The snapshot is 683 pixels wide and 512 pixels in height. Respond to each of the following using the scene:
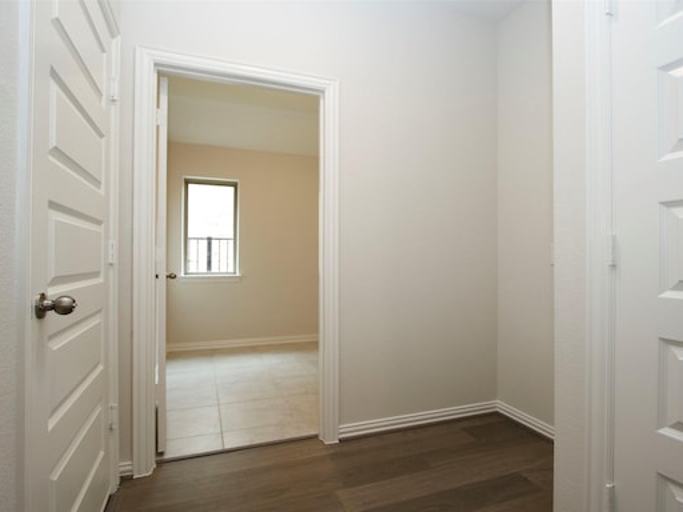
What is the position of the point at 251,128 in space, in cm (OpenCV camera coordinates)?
(-103, -147, 447)

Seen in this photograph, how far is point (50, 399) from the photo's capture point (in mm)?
1116

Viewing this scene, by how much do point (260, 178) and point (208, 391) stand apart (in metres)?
2.95

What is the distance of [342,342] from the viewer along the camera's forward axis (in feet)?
7.69

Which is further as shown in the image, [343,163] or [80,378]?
[343,163]

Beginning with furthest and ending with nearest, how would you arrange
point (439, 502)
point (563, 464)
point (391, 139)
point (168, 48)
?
point (391, 139), point (168, 48), point (439, 502), point (563, 464)

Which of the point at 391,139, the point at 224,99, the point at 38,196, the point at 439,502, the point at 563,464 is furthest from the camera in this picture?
the point at 224,99

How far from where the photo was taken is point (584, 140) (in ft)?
4.24

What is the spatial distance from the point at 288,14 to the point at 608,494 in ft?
8.92

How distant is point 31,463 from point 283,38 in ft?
7.37

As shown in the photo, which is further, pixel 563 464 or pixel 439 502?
pixel 439 502

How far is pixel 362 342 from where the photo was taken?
239 cm

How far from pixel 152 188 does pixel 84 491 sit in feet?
4.40

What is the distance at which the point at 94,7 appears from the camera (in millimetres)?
1489

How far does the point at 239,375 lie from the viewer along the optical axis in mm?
3819

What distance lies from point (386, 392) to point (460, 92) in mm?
2120

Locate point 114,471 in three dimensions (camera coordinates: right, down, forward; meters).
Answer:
(-1.06, 1.01, 1.84)

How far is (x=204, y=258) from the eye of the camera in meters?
5.29

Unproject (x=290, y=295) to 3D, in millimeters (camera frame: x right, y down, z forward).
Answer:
(-713, 558, 5438)

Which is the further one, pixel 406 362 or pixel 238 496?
pixel 406 362

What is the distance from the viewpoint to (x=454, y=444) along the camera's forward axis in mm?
2244

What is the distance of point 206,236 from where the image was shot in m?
5.31

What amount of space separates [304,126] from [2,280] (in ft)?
12.9
